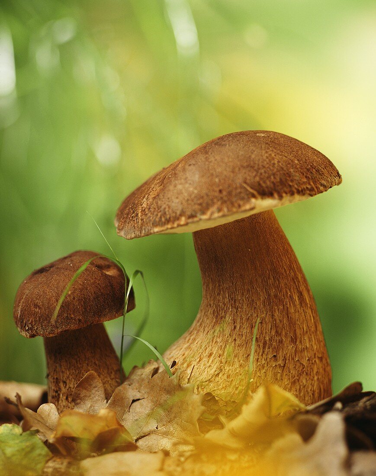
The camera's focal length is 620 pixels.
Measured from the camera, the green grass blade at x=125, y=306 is 31.6 centimetres away.
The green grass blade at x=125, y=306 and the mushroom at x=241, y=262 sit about 6.3 centimetres from each other.
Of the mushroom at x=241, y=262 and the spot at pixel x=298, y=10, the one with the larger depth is the spot at pixel x=298, y=10.
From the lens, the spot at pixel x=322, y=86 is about 37.5 centimetres away.
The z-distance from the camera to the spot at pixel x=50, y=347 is 33.6 centimetres.
